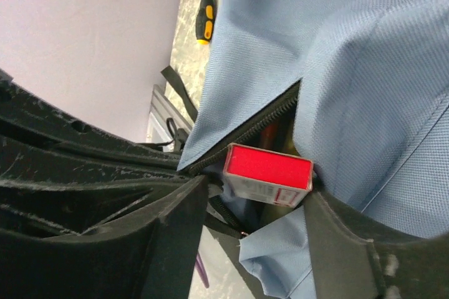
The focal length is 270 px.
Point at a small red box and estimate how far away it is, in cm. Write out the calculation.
Pixel: (268, 169)
Edges: (223, 167), (312, 186)
Size in the image = √((312 - 223)² + (186 - 167)²) = 91 px
Real size ≈ 4.0 cm
Depth = focal length · real size / size in the image = 270 · 4.0 / 91 = 11.9 cm
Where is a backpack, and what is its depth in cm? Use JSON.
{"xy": [420, 112], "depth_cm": 11.8}
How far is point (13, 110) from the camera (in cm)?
12.0
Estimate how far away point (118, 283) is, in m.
0.060
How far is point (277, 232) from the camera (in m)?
0.180
